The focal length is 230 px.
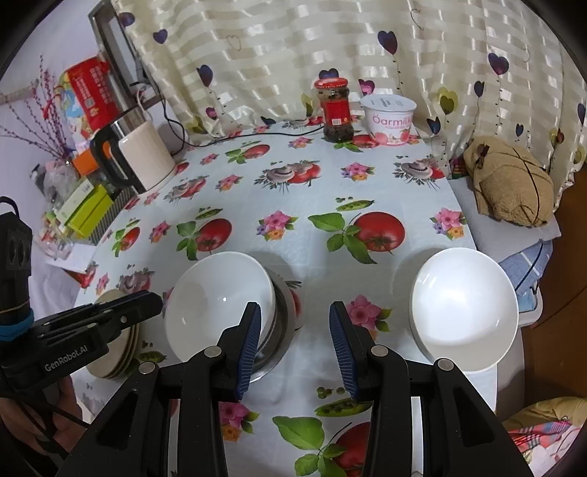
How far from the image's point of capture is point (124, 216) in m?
0.484

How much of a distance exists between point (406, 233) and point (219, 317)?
242 mm

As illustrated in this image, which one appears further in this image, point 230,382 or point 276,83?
point 276,83

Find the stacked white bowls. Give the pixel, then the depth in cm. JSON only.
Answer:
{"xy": [464, 308], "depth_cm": 17.1}

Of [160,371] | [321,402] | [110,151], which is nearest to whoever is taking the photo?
[160,371]

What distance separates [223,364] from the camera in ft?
0.240

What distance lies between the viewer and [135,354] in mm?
239

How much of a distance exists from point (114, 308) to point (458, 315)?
29.9cm

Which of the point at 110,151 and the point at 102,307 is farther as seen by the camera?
the point at 110,151

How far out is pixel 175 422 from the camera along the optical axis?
0.176 metres

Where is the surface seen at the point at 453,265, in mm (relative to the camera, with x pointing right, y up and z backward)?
(146, -14, -168)

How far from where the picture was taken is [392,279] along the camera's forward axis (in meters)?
0.230

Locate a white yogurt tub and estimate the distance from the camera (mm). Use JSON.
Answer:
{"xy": [389, 121], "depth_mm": 345}

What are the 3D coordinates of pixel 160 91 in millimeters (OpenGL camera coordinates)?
(-370, 442, -431)

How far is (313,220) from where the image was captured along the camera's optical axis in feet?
1.013

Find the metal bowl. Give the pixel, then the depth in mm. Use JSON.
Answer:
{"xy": [281, 330], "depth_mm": 188}

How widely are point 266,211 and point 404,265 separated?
0.213 metres

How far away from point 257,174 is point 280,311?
0.979 ft

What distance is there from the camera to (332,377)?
0.186 meters

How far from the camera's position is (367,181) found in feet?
1.102

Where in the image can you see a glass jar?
(336, 110)
